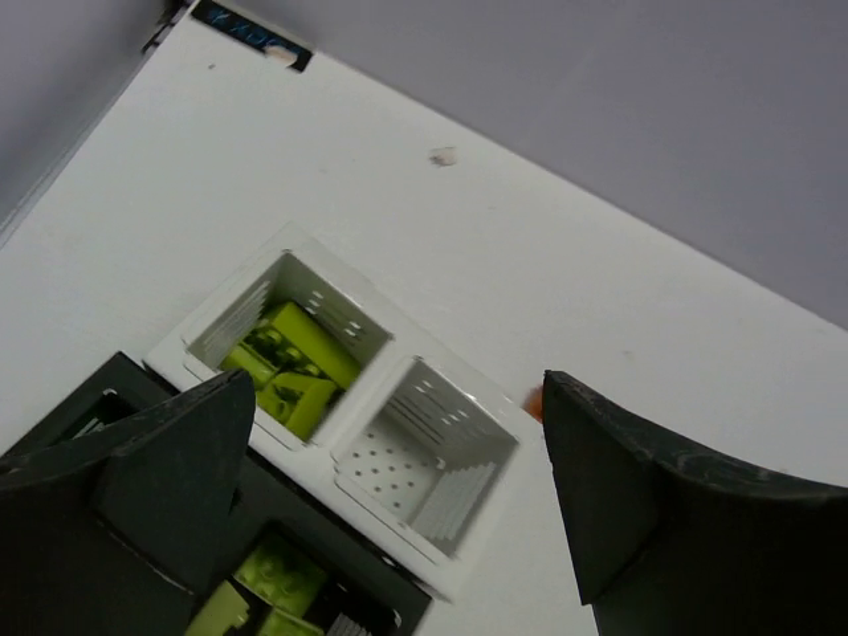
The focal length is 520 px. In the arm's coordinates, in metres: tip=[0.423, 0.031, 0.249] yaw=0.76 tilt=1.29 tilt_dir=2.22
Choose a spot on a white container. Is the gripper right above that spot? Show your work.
White container: pixel (419, 457)
Where the gripper would land: (321, 443)
Offset right in the image ≈ 0.090 m
Offset up in the image ≈ 0.011 m (as if seen from straight overhead; perspective puts the point's pixel below the landing spot)
Image right, in the arm's axes = (cos(yaw), sin(yaw)) = (cos(0.76), sin(0.76)) = (0.725, 0.689)
Image up, in the arm's axes = (-sin(yaw), cos(yaw)) = (-0.689, 0.725)
Move = offset right × image right + offset up × image up = 0.090 × (0.725, 0.689) + 0.011 × (-0.689, 0.725) = (0.058, 0.070) m
New position = tip + move = (0.423, 0.031) + (0.058, 0.070) = (0.481, 0.101) m
Distance to move = √(0.058² + 0.070²) = 0.091 m
Lined up (within 0.02 m)? 0.091 ≥ 0.02, so no
